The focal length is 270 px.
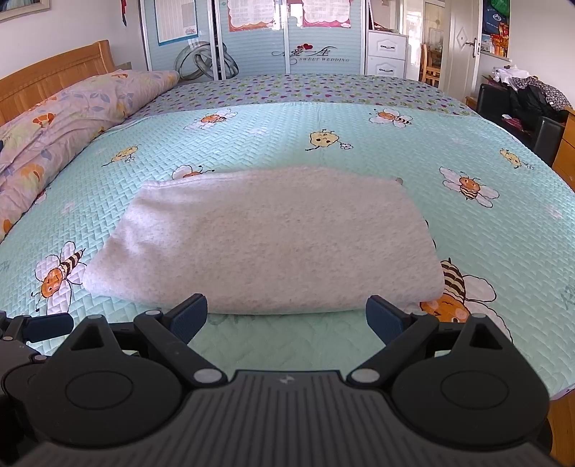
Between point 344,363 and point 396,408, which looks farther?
point 344,363

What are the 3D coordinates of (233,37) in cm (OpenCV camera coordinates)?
(-53.0, -181.5, 194.7)

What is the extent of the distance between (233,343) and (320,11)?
267.9 cm

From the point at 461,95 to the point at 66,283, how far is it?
12.047 feet

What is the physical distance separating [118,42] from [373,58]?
239.1 cm

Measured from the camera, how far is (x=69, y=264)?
0.323 metres

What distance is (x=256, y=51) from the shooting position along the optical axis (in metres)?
2.063

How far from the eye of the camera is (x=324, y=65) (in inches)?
85.96

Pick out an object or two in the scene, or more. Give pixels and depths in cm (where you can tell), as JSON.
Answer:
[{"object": "wooden headboard", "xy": [50, 75]}, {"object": "wardrobe", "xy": [259, 36], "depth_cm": 196.0}]

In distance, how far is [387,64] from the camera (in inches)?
86.14

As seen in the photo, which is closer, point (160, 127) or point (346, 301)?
point (346, 301)

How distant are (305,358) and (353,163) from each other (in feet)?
1.291

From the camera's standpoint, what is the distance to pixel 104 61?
1234mm

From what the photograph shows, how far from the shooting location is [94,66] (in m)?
1.153

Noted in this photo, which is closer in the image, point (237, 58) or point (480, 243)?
point (480, 243)

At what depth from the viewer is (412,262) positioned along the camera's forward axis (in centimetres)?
26.4

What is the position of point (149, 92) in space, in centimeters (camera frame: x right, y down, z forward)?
(-76.4, -76.6, 115.6)

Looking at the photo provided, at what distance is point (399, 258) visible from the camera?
0.269 metres
